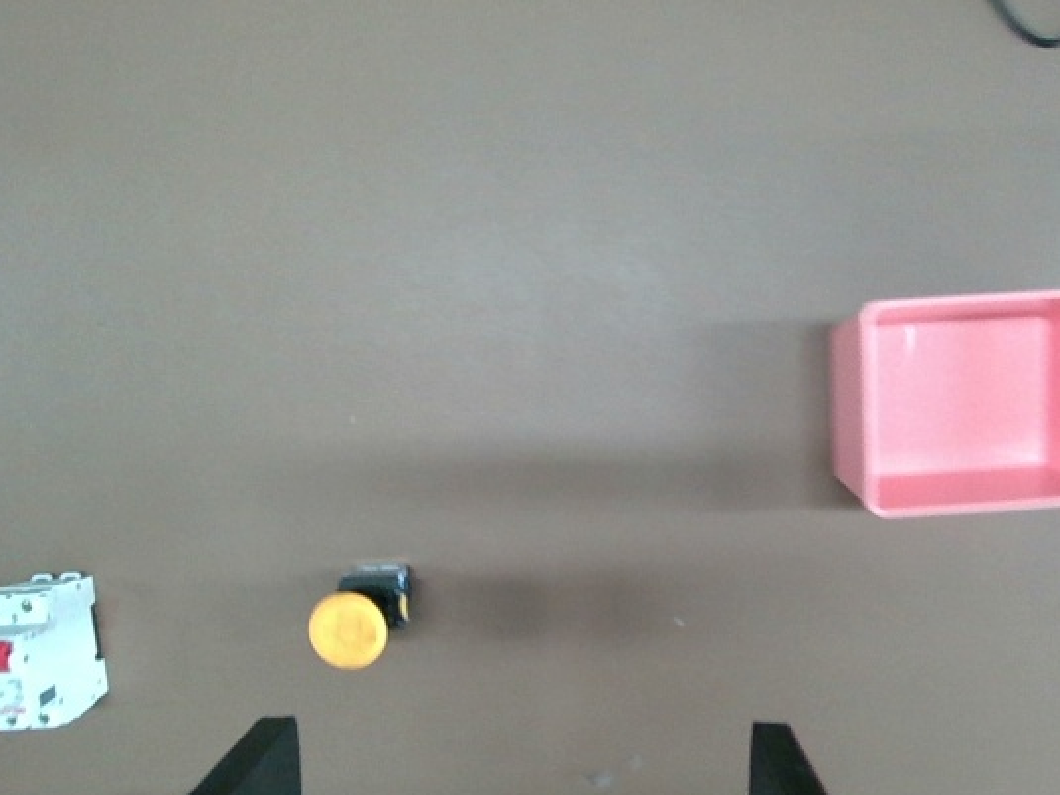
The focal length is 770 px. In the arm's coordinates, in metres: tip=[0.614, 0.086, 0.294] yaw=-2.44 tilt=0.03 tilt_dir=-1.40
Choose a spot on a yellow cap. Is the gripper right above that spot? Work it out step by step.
Yellow cap: at (347, 623)
Going straight down, the gripper lands at: (554, 517)
Error right in the image ≈ -0.103 m
Error up in the image ≈ -0.038 m
Image right, in the arm's axes = (cos(yaw), sin(yaw)) = (cos(-2.44), sin(-2.44)) = (-0.764, -0.645)
Image up, in the arm's axes = (-sin(yaw), cos(yaw)) = (0.645, -0.764)
Move = error right * image right + error up * image up = -0.103 * (-0.764, -0.645) + (-0.038) * (0.645, -0.764) = (0.054, 0.095) m
Target = tip + move = (0.614, 0.086) + (0.054, 0.095) = (0.668, 0.181) m
Distance to move = sqrt(0.054^2 + 0.095^2) = 0.109 m
Lined up (within 0.02 m)? 0.109 >= 0.02, so no
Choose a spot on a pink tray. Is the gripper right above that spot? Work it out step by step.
Pink tray: at (977, 401)
Going straight down, the gripper lands at: (554, 517)
Error right in the image ≈ 0.253 m
Error up in the image ≈ 0.065 m
Image right, in the arm's axes = (cos(yaw), sin(yaw)) = (cos(-2.44), sin(-2.44)) = (-0.764, -0.645)
Image up, in the arm's axes = (-sin(yaw), cos(yaw)) = (0.645, -0.764)
Move = error right * image right + error up * image up = 0.253 * (-0.764, -0.645) + 0.065 * (0.645, -0.764) = (-0.151, -0.213) m
Target = tip + move = (0.614, 0.086) + (-0.151, -0.213) = (0.463, -0.127) m
Distance to move = sqrt((-0.151)^2 + (-0.213)^2) = 0.261 m
Lined up (within 0.02 m)? 0.261 >= 0.02, so no
